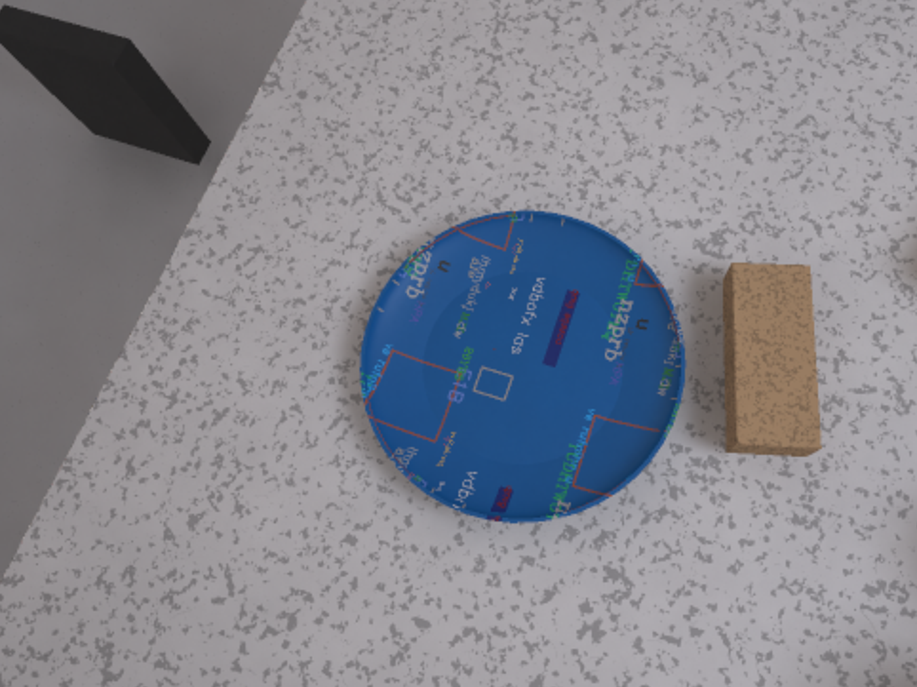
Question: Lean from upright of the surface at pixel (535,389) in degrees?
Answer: 90

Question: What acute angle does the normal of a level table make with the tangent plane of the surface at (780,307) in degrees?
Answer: 90

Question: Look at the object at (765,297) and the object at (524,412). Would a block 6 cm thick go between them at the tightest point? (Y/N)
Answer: N

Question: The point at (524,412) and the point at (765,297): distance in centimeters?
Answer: 19

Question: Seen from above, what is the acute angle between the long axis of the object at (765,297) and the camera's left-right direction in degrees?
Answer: 85

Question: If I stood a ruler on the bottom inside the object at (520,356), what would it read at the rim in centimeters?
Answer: 2

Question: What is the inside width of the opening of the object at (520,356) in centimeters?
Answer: 22

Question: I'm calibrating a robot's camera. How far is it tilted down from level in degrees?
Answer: 70

